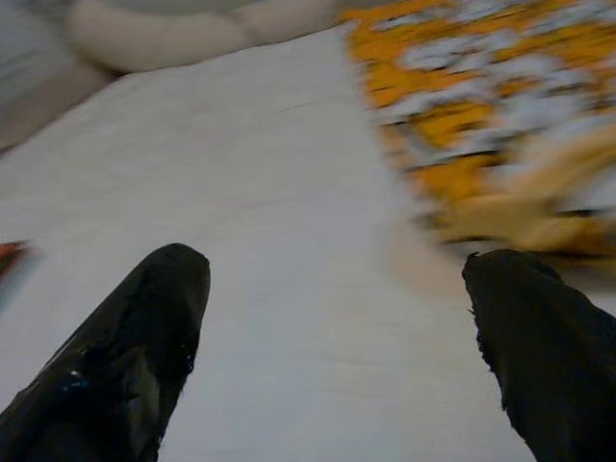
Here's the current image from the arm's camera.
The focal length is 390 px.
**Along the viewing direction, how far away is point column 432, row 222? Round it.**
about 14 in

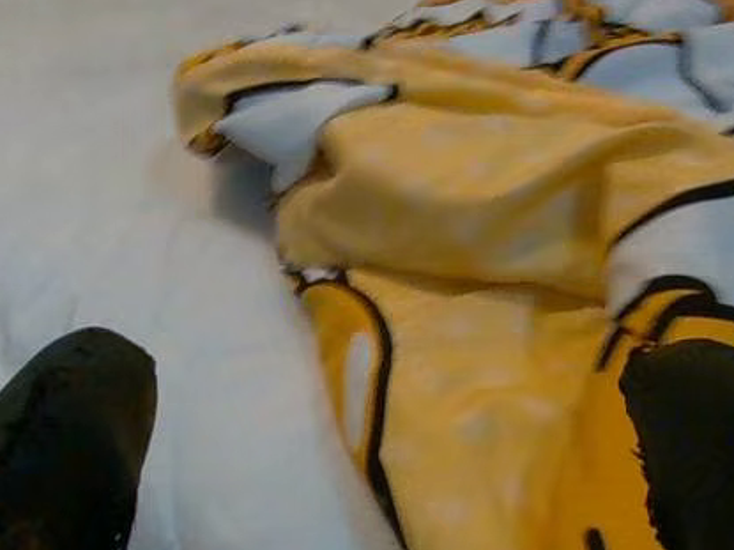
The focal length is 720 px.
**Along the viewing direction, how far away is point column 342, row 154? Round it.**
about 13 in

